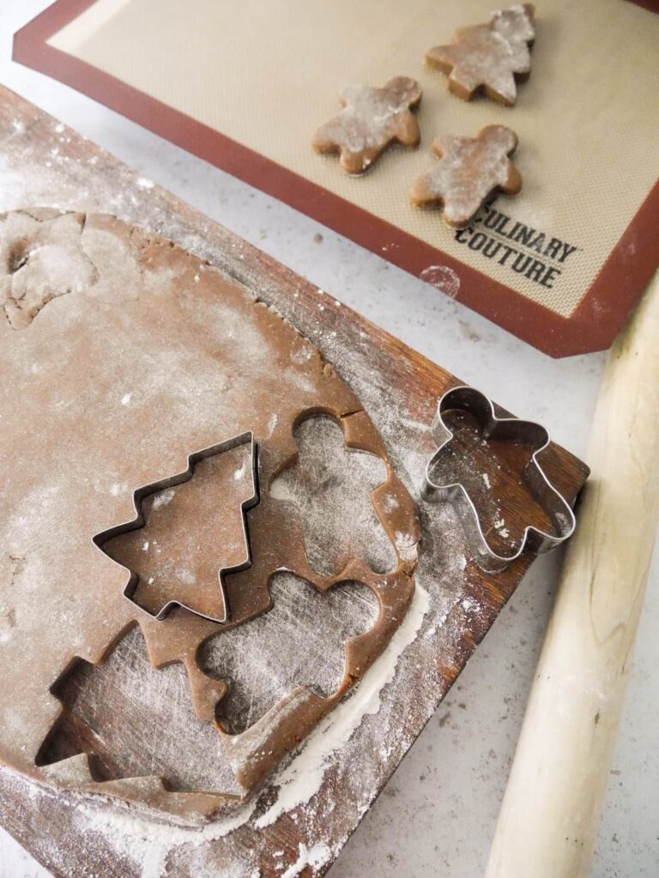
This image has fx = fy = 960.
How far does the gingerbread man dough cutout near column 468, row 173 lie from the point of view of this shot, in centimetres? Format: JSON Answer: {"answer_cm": 48.6}
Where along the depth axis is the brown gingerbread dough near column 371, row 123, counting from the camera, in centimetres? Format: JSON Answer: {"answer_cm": 50.3}
